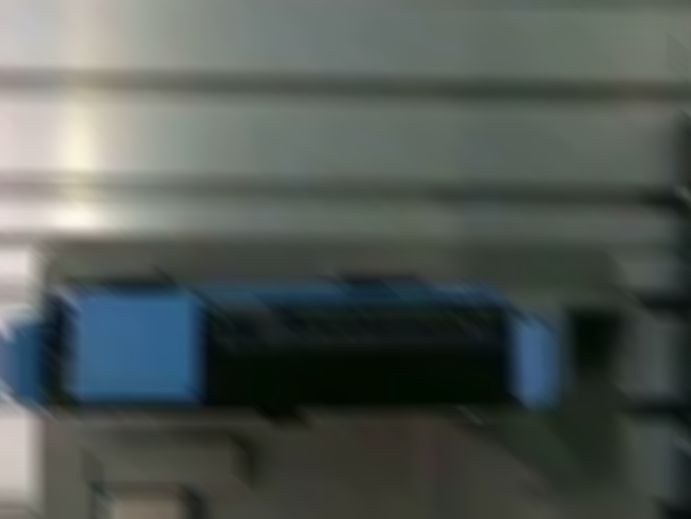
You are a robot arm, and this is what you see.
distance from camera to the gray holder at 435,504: 14 inches.
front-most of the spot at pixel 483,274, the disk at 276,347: The disk at 276,347.
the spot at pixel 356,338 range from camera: 8 inches.
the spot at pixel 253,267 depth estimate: 13 inches.
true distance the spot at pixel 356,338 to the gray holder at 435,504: 7 inches.
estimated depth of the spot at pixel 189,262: 13 inches.
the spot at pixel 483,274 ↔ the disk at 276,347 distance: 7 inches.
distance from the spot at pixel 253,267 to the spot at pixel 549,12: 6 inches.
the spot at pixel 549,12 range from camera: 14 inches.
